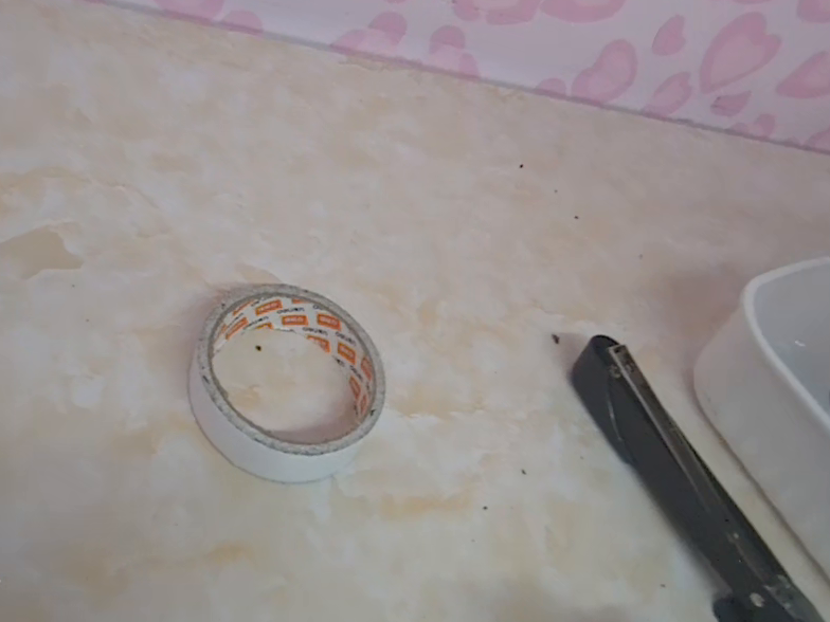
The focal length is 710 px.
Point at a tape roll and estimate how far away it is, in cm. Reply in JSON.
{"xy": [273, 307], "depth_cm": 36.0}
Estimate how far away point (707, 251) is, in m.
0.543
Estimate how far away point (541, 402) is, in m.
0.401
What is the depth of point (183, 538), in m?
0.295
